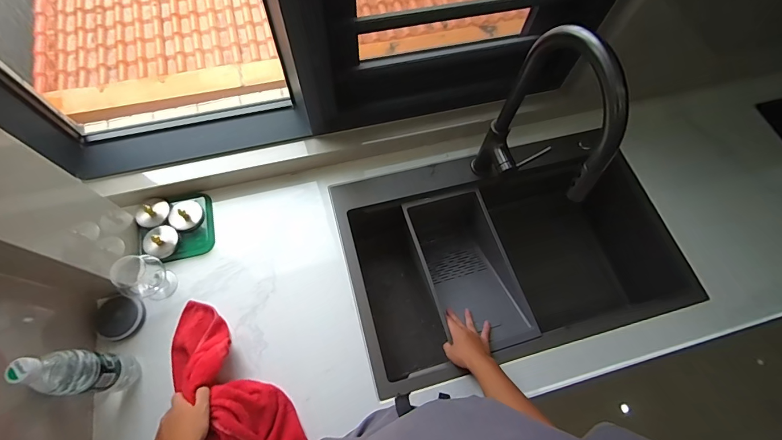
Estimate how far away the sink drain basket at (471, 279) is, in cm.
88.4
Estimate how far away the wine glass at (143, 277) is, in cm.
70.3
